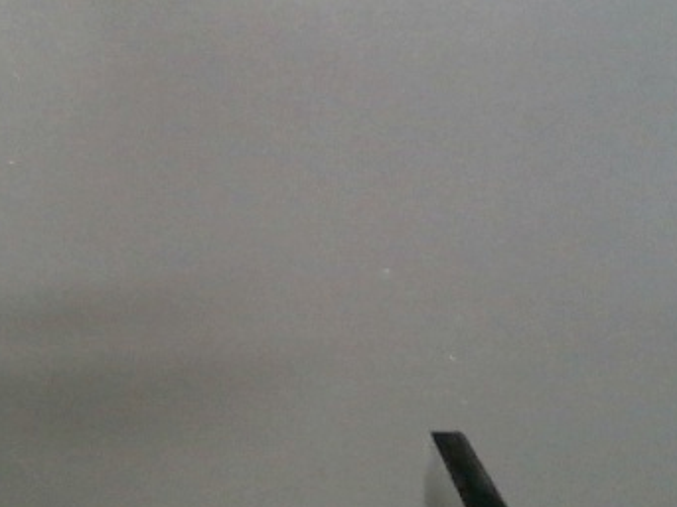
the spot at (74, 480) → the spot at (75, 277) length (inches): 6.6
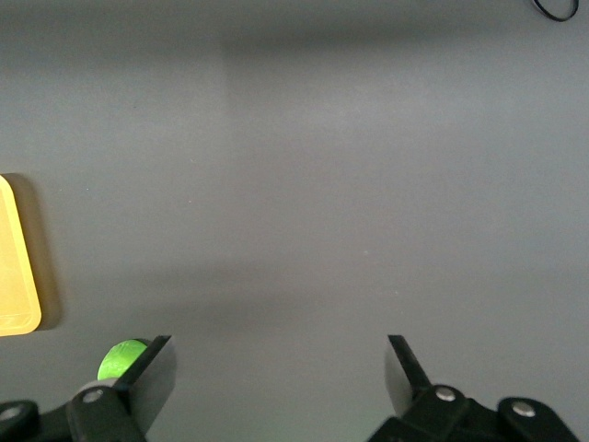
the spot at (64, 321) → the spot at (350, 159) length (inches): 21.6
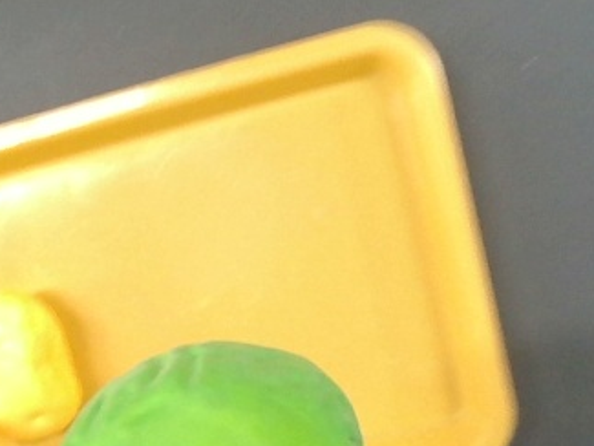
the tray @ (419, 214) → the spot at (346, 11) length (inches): 5.0
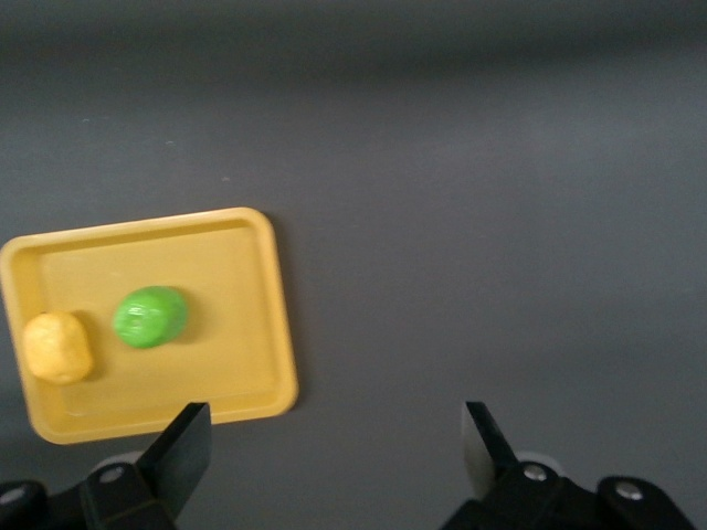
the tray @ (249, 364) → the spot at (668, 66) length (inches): 26.1
